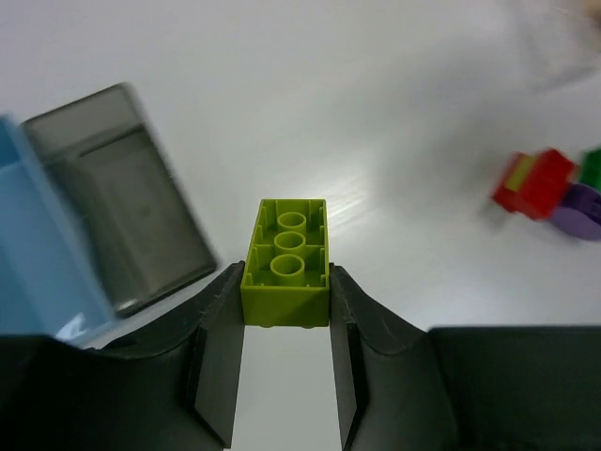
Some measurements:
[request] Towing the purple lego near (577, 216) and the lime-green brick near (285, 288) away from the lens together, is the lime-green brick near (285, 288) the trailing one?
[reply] Yes
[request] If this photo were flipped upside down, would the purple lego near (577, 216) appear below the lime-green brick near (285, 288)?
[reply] Yes
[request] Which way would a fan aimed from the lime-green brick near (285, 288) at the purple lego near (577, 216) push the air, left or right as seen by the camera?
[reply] Right
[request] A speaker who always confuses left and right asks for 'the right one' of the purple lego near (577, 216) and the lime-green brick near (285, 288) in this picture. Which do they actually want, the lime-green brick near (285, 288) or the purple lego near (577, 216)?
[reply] The lime-green brick
